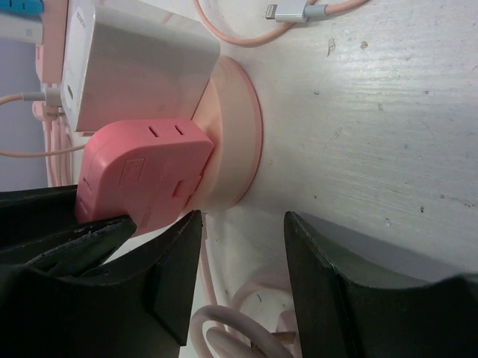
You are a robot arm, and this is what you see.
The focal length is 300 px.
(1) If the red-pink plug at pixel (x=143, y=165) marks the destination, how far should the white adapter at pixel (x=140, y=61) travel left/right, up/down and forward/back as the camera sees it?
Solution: right: 0.0 in; down: 1.6 in; forward: 0.2 in
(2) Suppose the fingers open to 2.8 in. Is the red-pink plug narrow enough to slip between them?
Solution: yes
